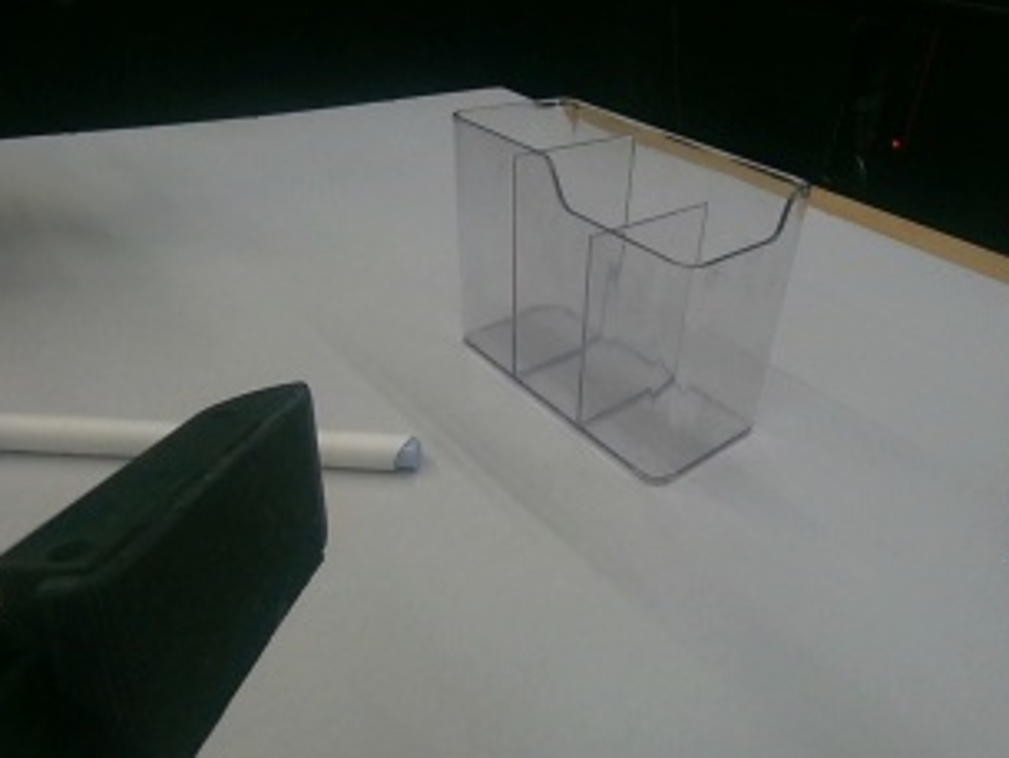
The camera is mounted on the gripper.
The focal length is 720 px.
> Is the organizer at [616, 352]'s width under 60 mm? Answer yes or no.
No.
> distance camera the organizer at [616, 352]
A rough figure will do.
25 cm.
